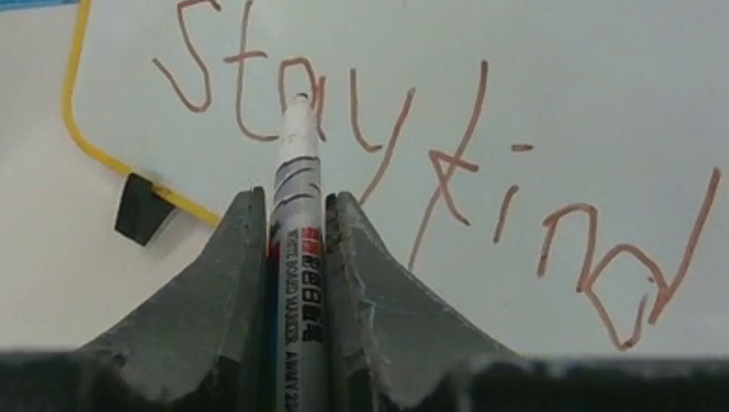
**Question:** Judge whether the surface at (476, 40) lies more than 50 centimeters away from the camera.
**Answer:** No.

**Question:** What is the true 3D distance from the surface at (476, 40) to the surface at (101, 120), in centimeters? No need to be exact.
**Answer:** 19 centimeters.

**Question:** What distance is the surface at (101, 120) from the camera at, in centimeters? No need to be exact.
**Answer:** 39 centimeters.

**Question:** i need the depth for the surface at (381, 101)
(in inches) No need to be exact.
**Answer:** 13 inches.

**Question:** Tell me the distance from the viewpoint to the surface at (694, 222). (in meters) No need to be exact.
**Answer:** 0.30 meters.

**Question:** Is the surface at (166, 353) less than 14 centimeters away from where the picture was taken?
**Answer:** Yes.

